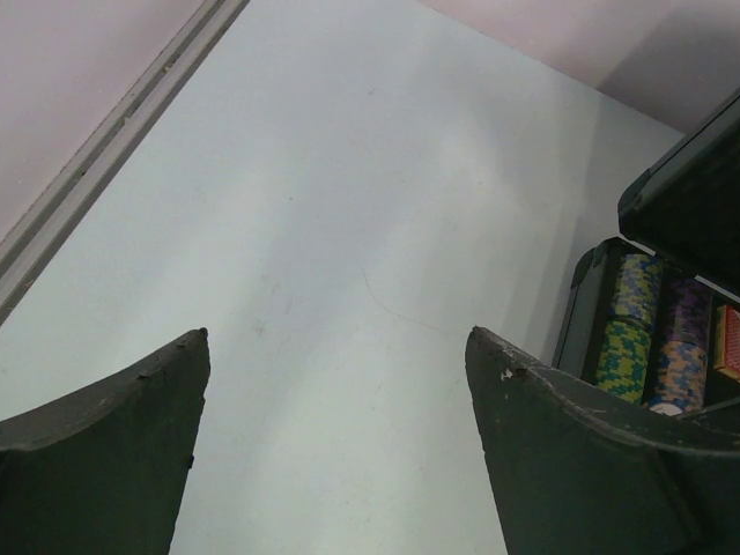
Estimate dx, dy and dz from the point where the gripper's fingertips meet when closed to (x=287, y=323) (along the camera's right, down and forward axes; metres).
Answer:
(-0.058, 0.018, 0.257)

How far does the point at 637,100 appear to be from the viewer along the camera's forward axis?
64.6 cm

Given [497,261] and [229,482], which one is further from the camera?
[497,261]

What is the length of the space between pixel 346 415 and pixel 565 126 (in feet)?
1.407

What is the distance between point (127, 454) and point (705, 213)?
0.487 m

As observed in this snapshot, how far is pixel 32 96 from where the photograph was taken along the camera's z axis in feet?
1.204

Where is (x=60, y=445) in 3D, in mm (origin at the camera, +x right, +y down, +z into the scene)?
(-44, 24, 68)

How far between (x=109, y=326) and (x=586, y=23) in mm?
603

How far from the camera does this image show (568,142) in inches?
22.98

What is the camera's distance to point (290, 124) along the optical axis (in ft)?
1.593

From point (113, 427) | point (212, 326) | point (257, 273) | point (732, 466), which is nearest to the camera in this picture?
point (732, 466)

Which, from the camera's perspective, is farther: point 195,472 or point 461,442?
point 461,442

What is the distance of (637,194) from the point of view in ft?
1.502

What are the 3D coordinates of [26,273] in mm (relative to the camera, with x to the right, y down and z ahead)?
(-269, -3, 371)

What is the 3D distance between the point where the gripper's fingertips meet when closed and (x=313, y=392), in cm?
25.4

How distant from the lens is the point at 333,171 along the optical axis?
1.565 feet

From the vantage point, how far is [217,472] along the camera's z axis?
1.144 feet

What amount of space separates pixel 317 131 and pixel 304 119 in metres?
0.018

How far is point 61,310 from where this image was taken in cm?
35.9

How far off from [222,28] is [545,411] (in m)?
0.551

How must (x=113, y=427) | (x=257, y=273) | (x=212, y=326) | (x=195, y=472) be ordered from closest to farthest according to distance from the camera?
1. (x=113, y=427)
2. (x=195, y=472)
3. (x=212, y=326)
4. (x=257, y=273)

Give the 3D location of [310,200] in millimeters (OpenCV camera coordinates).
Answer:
(-56, -71, 457)

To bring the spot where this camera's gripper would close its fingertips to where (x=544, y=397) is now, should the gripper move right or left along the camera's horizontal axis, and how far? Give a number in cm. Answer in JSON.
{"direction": "right", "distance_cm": 4.3}

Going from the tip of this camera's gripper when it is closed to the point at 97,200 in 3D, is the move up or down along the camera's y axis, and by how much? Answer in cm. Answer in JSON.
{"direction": "up", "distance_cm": 8.4}

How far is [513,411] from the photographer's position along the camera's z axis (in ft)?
0.359

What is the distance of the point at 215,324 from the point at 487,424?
302 mm

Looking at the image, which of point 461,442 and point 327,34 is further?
point 327,34
